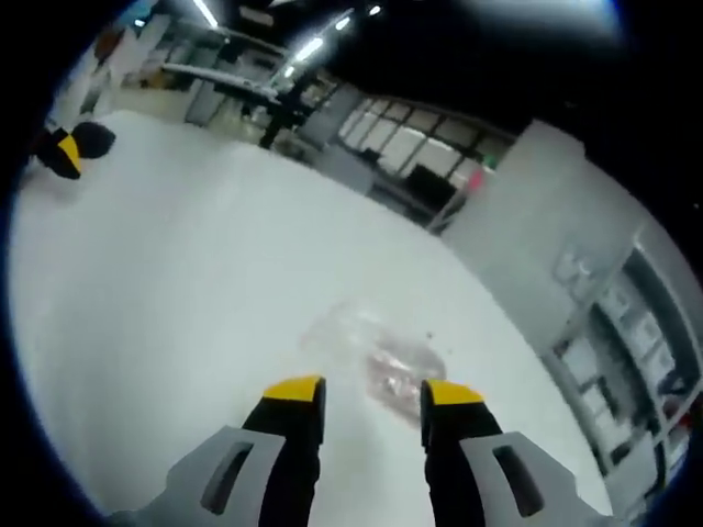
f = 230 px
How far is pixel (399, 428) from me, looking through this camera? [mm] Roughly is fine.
About 136 millimetres.

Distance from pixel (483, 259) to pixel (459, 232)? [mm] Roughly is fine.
About 406 millimetres.

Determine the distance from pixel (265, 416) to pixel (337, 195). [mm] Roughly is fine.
About 477 millimetres.

